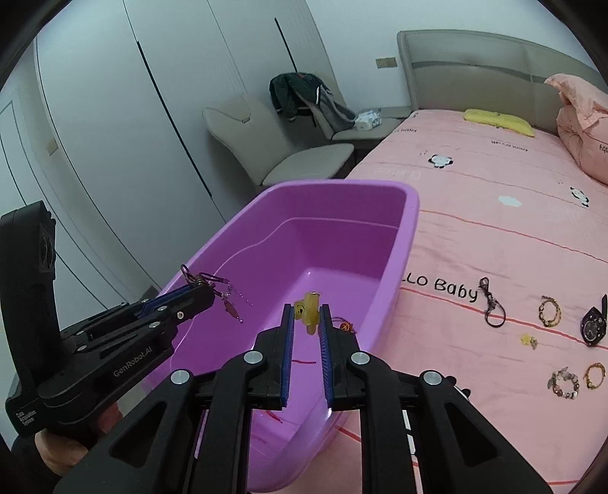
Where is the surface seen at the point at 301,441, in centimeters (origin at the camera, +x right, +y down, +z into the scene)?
(-0.2, 10.6, 10.5)

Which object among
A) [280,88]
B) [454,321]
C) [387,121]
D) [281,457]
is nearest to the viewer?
[281,457]

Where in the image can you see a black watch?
(592, 323)

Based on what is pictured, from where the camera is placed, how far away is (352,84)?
157.2 centimetres

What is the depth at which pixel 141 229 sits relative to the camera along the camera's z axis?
2.875 ft

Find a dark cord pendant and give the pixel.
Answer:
(492, 304)

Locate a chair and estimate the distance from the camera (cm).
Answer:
(273, 152), 112.2 cm

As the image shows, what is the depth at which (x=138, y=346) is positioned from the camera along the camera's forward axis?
0.08m

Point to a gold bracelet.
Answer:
(550, 311)

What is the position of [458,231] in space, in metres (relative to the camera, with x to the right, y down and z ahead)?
(0.327, -0.059, 0.423)

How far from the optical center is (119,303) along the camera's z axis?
1244 millimetres

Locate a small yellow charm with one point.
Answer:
(528,340)

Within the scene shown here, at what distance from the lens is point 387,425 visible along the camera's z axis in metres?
0.05

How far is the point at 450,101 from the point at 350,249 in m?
1.53

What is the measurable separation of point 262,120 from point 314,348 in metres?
1.15

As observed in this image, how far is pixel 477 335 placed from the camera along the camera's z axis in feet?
0.87

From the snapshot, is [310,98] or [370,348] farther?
[310,98]

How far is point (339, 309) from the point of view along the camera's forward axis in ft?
1.26

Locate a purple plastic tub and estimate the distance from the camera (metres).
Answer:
(412,212), 0.228 metres

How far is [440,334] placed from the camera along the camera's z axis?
0.29m

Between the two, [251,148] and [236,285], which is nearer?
[236,285]

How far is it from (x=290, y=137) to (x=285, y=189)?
1256 mm

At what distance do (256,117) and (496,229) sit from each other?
115.7 centimetres
